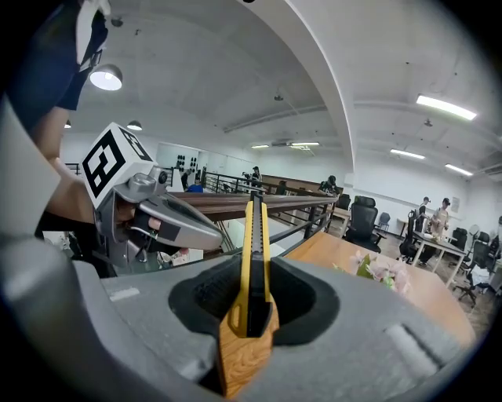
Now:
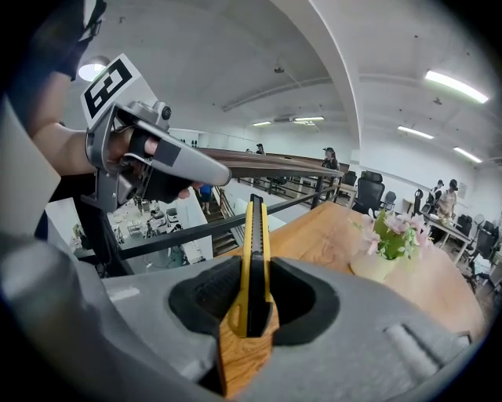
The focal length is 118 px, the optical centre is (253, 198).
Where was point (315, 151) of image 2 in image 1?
[310, 174]
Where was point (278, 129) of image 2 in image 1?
[275, 153]
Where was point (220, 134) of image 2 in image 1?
[219, 154]
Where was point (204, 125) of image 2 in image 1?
[205, 144]
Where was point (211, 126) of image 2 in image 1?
[211, 145]
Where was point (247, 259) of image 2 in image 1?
on the gripper
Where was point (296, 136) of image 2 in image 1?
[292, 160]
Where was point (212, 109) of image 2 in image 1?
[214, 129]
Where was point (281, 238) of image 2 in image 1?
hidden
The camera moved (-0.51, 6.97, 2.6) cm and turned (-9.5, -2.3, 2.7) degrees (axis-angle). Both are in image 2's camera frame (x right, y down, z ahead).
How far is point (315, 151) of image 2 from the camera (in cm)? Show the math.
Match in image 1: (310, 174)
Lens distortion: too large to triangulate
Estimated depth ≈ 509.9 cm
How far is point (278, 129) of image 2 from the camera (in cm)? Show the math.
Match in image 1: (275, 153)
Lens distortion: too large to triangulate
Estimated depth ≈ 582.3 cm
